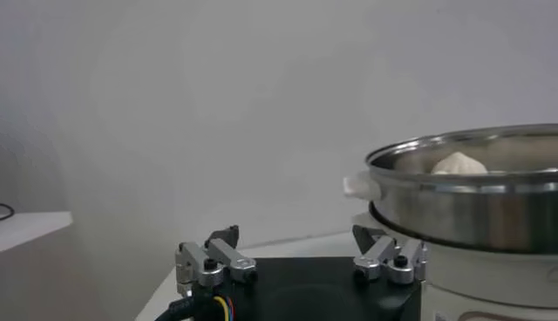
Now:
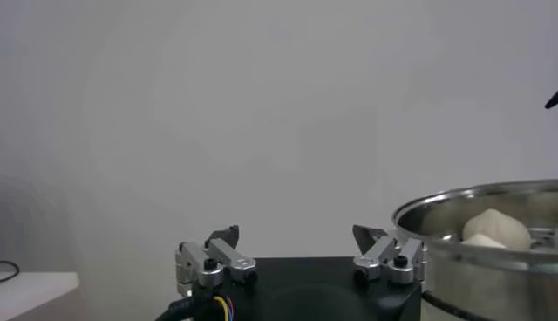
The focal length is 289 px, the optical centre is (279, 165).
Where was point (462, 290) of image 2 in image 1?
[417, 213]
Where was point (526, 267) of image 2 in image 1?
[468, 189]
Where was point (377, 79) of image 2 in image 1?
[362, 29]
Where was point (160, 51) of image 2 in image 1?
out of view
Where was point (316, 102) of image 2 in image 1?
[300, 51]
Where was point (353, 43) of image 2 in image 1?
out of view
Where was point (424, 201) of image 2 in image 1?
[397, 147]
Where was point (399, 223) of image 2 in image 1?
[373, 164]
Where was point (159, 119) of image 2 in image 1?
[142, 67]
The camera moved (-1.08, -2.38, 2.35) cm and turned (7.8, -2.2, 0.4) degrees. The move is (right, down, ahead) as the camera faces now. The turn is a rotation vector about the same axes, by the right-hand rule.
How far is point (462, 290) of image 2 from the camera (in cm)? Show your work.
In image 1: (417, 213)
Lens distortion: small
Corrected for the turn = (417, 213) rotated by (-7.8, 2.2, -0.4) degrees = (436, 255)
Disparity in y = 255 − 290 = -35 px
Pixels from centre = 255 − 165 = 90 px
Depth = (focal length × move down − pixels from centre × move ahead) ÷ disparity = (289 × (-2.38) − 90 × 2.35) ÷ (-35) = (-687.82 − 211.5) ÷ (-35) = -899.32 ÷ (-35) = 25.7 cm
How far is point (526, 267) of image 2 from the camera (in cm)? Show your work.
In image 1: (468, 189)
Lens distortion: small
Corrected for the turn = (468, 189) rotated by (-7.8, 2.2, -0.4) degrees = (489, 229)
Disparity in y = 229 − 267 = -38 px
Pixels from centre = 229 − 165 = 64 px
Depth = (focal length × move down − pixels from centre × move ahead) ÷ disparity = (289 × (-2.38) − 64 × 2.35) ÷ (-38) = (-687.82 − 150.4) ÷ (-38) = -838.22 ÷ (-38) = 22.1 cm
